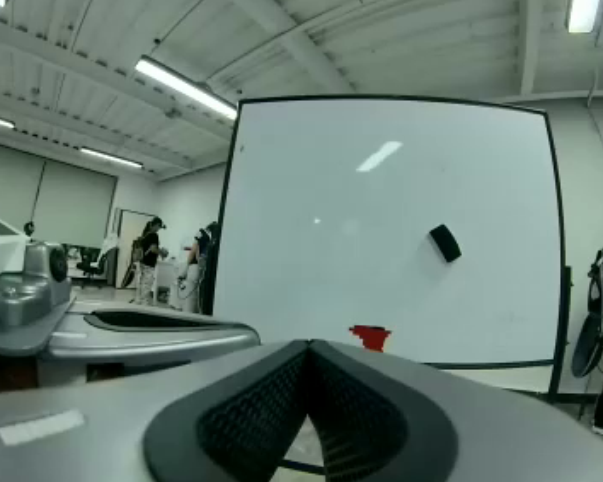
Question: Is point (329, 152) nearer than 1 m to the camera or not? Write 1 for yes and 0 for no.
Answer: 1

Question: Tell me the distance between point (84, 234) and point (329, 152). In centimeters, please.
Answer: Approximately 554.5 cm.

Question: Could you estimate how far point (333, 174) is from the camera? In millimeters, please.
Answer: Approximately 740 mm.

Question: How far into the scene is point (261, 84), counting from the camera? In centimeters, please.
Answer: Approximately 227.8 cm.

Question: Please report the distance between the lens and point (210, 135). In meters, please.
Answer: Approximately 3.399 m.

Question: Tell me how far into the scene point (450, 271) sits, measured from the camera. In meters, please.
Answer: Approximately 0.648 m.

